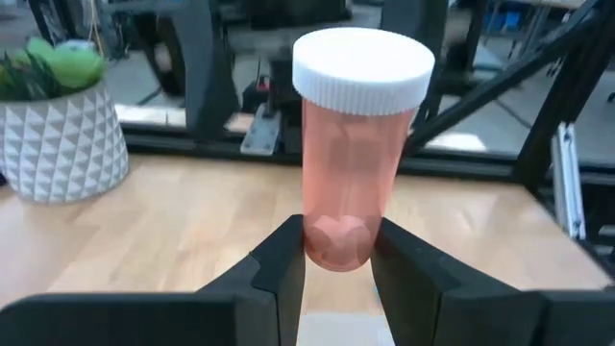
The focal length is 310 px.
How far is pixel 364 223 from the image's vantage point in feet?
0.26

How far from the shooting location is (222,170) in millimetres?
454

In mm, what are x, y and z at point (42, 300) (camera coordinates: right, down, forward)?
(-31, 14, 35)

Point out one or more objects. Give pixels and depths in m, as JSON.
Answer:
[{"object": "pink bottle", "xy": [355, 153], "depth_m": 0.062}]

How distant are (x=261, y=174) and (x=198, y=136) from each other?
0.34 metres

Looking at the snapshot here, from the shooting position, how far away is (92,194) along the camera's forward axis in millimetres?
381

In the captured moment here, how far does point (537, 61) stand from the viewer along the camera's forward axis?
0.38 meters

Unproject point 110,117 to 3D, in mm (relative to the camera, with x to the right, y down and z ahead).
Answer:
(-245, -72, 380)

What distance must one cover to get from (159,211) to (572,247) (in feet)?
1.64

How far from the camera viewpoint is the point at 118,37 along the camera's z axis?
3.88 m

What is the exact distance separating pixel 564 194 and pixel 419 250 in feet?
1.49

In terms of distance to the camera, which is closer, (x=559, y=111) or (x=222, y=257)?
(x=222, y=257)

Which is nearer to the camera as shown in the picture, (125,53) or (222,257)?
(222,257)

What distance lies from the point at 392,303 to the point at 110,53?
4763 millimetres

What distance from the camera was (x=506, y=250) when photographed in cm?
35.9

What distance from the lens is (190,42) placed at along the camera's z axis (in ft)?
0.46

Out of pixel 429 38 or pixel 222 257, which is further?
pixel 222 257

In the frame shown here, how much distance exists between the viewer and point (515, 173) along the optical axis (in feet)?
1.56
